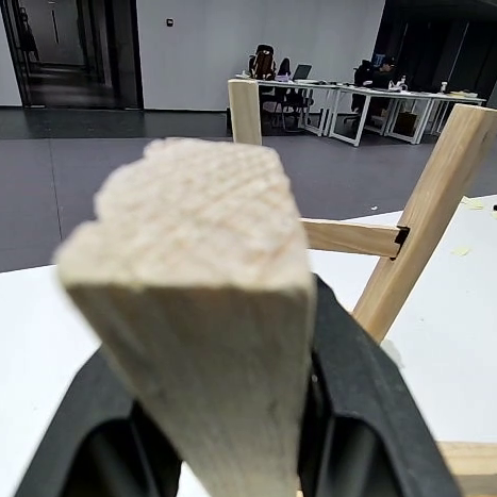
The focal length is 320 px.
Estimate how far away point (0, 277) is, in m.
0.315
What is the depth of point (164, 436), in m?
0.063
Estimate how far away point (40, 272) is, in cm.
32.7
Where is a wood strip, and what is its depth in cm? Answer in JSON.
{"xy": [189, 277], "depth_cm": 4.2}
